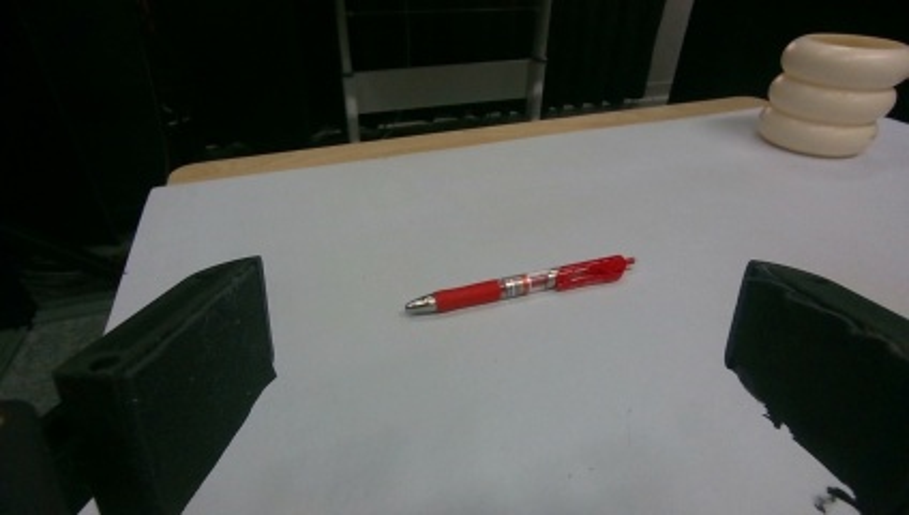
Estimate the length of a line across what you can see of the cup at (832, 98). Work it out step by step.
Actual size ≈ 12.9 cm
Edges: (814, 155), (854, 35)
Size in the image = √((854 − 814)² + (155 − 35)²) = 126 px
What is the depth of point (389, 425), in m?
0.205
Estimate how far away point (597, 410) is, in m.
0.212
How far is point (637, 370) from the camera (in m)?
0.232
